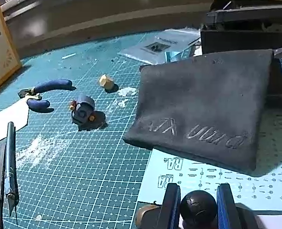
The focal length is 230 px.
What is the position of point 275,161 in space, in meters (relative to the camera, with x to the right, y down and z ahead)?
(0.085, 0.030, 0.130)

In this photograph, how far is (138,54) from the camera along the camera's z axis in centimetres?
31.5

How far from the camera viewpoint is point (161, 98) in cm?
17.9

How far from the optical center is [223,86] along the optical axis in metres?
0.153

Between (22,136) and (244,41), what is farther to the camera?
(22,136)

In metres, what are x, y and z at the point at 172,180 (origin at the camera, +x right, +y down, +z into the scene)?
(0.019, 0.041, 0.143)

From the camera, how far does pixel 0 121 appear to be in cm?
28.3

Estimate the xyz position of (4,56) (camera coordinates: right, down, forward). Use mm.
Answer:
(-284, -118, 411)

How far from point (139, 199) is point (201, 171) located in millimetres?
43

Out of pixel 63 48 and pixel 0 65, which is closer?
pixel 0 65

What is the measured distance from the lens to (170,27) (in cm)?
38.8

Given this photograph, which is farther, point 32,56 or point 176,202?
point 32,56

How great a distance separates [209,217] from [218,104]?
0.245 ft

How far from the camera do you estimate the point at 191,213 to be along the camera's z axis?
0.111m

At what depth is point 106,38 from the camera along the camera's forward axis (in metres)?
0.425

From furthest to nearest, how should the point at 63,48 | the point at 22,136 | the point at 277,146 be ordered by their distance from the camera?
1. the point at 63,48
2. the point at 22,136
3. the point at 277,146

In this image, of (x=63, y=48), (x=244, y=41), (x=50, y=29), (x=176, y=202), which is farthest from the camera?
(x=50, y=29)

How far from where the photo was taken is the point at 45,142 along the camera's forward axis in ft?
0.706

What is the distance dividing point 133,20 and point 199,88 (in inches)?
12.85

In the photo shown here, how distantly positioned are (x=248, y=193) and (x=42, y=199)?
0.480 ft

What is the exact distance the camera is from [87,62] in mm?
349

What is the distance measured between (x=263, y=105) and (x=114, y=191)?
11.2 centimetres

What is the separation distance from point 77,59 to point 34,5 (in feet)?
0.958
